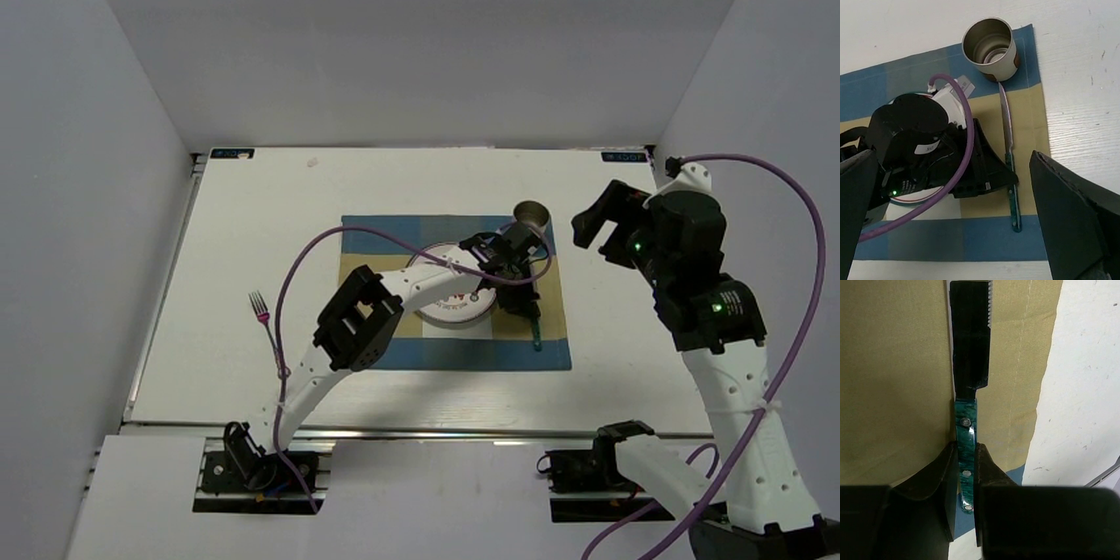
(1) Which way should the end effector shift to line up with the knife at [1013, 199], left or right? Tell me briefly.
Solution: Looks like right.
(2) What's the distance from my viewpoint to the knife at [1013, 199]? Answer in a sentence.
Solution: I'd say 433 mm.
